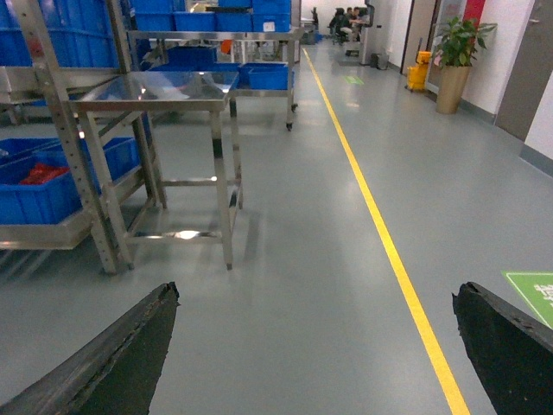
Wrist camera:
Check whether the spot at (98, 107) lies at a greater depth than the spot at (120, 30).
no
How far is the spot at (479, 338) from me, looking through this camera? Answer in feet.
about 0.3 feet
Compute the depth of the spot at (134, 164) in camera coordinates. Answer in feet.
about 6.8 feet
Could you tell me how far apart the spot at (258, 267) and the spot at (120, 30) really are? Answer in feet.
about 4.3 feet
